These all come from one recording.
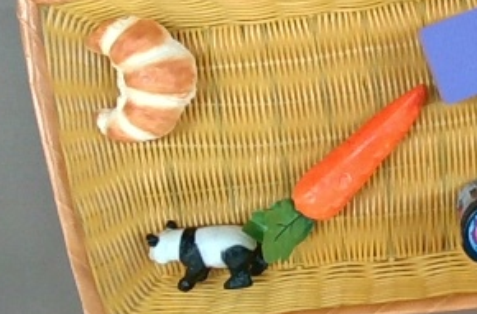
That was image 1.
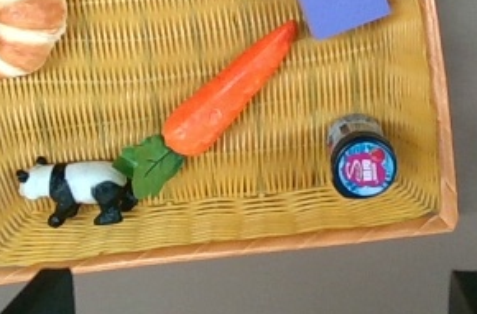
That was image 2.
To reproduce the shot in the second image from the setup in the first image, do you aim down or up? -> down
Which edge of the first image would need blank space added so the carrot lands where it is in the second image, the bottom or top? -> bottom
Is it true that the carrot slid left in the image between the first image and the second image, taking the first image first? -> yes
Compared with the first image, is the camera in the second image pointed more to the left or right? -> right
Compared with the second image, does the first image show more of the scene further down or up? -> up
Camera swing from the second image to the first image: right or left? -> left
